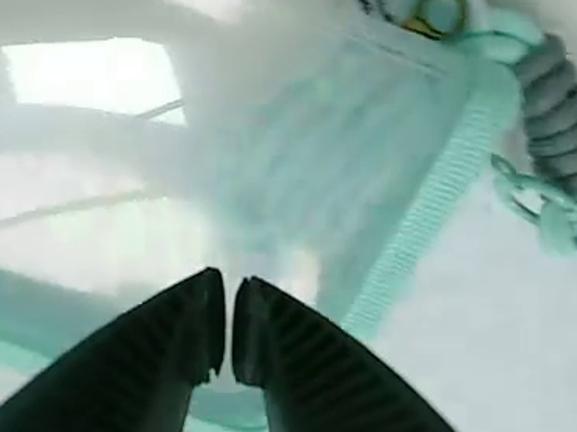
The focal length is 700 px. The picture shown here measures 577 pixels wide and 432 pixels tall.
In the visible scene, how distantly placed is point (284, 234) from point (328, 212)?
15 mm

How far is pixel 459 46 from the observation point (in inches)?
6.98

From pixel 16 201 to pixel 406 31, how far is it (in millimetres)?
116

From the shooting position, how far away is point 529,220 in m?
0.21

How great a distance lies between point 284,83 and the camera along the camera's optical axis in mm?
185

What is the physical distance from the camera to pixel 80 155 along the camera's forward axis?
190 mm

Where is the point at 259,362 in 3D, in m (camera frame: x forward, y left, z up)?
(0.119, 0.005, -0.024)

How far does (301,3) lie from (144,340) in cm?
10.1

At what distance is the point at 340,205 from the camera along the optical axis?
0.663 feet

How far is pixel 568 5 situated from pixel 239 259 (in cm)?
11.3

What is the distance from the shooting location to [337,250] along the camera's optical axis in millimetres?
208

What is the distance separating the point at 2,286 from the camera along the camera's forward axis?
209mm

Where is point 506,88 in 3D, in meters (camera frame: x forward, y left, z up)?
(0.177, -0.054, 0.032)

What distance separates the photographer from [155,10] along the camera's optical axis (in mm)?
172

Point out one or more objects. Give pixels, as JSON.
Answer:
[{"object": "grey coiled cord", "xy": [560, 125]}]
